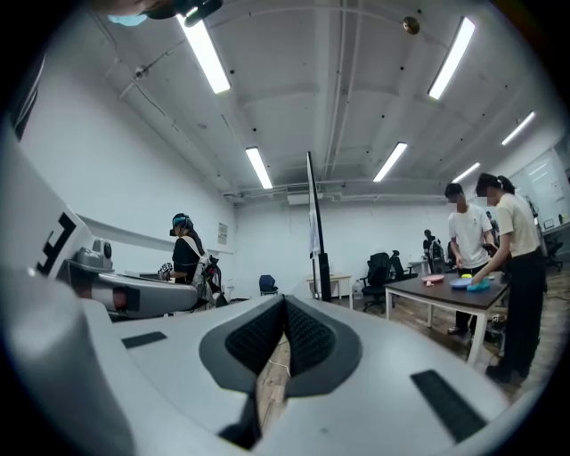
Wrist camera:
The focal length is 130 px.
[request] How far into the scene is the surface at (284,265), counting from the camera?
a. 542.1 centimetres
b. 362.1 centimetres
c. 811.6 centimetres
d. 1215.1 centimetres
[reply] b. 362.1 centimetres
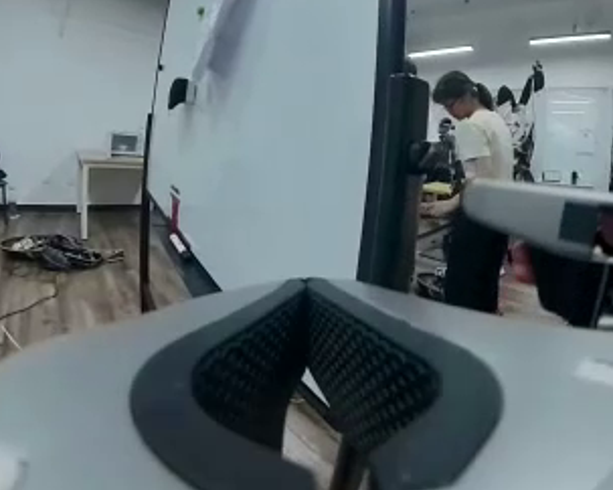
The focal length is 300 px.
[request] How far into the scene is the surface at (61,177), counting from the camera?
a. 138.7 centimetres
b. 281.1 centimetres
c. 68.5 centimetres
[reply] b. 281.1 centimetres
